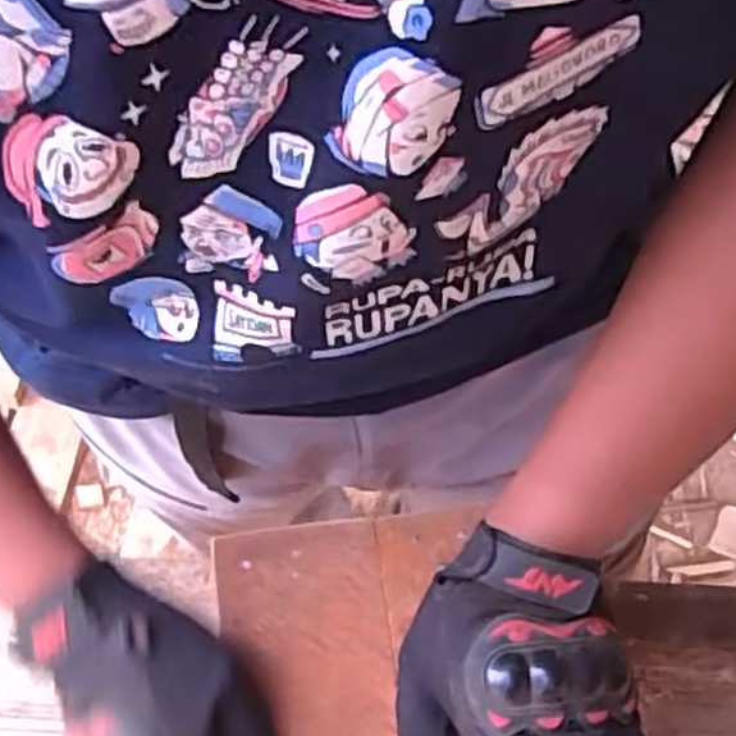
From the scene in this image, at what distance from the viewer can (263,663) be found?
18.13 inches

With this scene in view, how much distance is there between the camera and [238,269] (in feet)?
1.150

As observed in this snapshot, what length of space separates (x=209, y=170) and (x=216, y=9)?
58 millimetres

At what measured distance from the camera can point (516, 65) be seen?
269 millimetres

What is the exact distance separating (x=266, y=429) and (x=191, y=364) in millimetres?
138

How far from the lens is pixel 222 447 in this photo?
1.748 ft

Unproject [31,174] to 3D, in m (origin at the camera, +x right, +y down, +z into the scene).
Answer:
(-0.105, -0.057, 0.288)

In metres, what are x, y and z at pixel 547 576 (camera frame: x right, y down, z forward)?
(0.084, 0.102, 0.429)

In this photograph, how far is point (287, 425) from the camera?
516 millimetres

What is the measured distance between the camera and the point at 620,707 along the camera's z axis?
16.77 inches

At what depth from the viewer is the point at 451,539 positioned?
0.499 metres

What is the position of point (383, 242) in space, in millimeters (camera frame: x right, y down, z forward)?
(4, -39, 318)

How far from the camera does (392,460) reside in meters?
0.571

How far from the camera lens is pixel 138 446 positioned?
0.572 meters

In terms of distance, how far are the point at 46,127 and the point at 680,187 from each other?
8.84 inches
